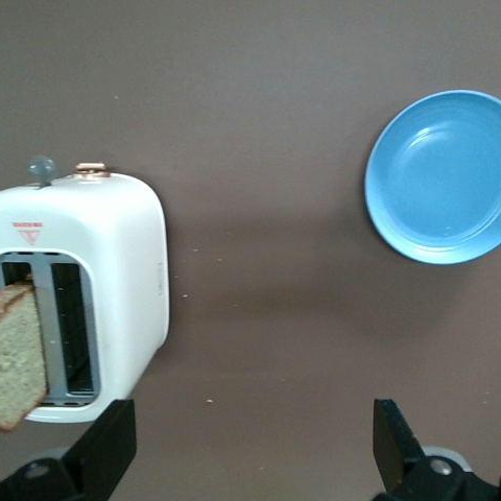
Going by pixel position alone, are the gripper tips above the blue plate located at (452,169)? no
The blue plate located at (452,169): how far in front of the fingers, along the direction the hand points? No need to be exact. 33 centimetres
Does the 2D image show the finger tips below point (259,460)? no
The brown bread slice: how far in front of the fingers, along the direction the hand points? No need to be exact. 14 centimetres
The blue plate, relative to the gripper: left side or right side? right
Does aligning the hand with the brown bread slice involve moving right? no
